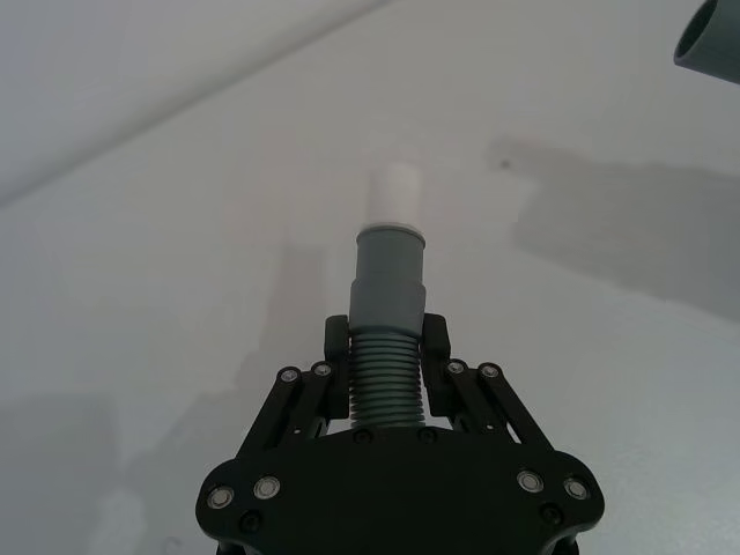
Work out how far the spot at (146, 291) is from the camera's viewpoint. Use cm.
25.1
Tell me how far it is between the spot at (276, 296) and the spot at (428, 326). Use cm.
11.0
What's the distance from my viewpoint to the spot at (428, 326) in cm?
15.9
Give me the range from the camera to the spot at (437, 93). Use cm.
30.3
